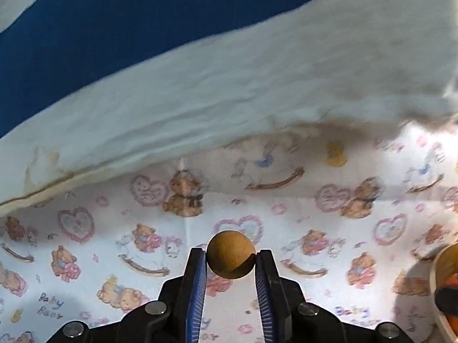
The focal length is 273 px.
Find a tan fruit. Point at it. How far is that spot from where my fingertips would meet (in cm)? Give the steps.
Where the fingertips would meet: pixel (226, 257), depth: about 13.1 cm
Tan fruit: pixel (232, 255), depth: about 11.7 cm
Forward = object depth - fingertip depth = 11.7 - 13.1 = -1.4 cm
Right of the fingertips: about 0.2 cm
Down from the fingertips: about -0.5 cm
Total distance = sqrt(forward^2 + right^2 + down^2) = sqrt((-1.4)^2 + 0.2^2 + (-0.5)^2) = 1.5 cm
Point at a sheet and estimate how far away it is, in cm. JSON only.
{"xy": [123, 246], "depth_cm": 20.0}
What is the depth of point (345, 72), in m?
0.074
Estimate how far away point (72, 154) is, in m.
0.108
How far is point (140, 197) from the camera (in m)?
0.186
